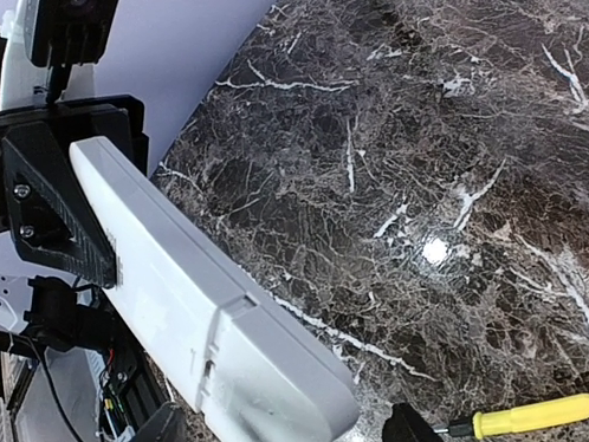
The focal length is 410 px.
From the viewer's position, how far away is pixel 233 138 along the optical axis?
53.1cm

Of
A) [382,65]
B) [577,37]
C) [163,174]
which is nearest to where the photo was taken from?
[577,37]

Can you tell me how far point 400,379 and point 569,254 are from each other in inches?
6.10

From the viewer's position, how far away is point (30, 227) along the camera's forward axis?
155 millimetres

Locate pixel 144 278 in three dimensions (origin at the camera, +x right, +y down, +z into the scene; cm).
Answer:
(-4.5, 1.7, 11.7)

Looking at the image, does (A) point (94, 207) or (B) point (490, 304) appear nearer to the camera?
(A) point (94, 207)

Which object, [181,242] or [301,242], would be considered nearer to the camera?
[181,242]

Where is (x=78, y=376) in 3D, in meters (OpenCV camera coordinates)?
(-0.362, 0.263, 0.582)

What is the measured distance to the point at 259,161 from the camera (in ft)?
1.573

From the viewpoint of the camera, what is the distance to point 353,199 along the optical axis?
374 millimetres

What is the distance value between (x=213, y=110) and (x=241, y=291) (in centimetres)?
54.0

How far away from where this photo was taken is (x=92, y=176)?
0.130m

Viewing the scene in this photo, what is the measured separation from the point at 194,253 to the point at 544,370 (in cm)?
24.4

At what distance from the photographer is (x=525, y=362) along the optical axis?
0.767 ft

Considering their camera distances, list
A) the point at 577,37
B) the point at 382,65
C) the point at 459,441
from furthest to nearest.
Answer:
the point at 382,65, the point at 577,37, the point at 459,441

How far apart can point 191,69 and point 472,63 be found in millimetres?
471

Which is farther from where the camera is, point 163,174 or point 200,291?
point 163,174

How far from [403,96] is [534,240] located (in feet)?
0.635

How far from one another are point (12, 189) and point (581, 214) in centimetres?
34.1

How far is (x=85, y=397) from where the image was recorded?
549mm

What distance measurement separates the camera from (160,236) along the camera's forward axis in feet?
0.356

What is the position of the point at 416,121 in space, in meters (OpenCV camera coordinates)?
(0.114, -0.093, 0.359)

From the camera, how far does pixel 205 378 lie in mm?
109
